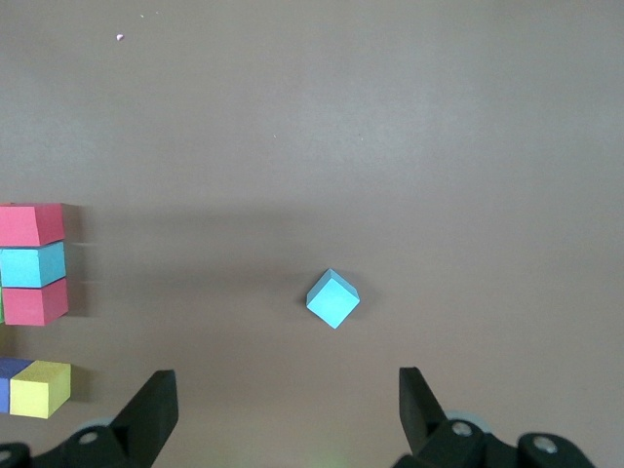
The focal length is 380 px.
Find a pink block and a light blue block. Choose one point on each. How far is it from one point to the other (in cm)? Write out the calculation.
Pink block: at (29, 306), depth ≈ 57.1 cm
Light blue block: at (26, 267), depth ≈ 56.0 cm
Difference in the image plane ≈ 6.1 cm
Depth difference = 57.1 - 56.0 = 1.1 cm
Total distance = √(difference in the image plane² + depth difference²) = √(6.1² + 1.1²) = 6.2 cm
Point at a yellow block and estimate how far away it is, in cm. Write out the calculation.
Position in the image: (42, 387)
Opposite edges: (37, 416), (42, 361)
Size in the image = √((42 - 37)² + (416 - 361)²) = 55 px
Physical size ≈ 8.7 cm
Distance from the camera = focal length × physical size / size in the image = 380 × 8.7 / 55 = 60.1 cm
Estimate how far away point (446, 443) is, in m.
0.10
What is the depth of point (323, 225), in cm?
61.6
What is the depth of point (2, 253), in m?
0.56
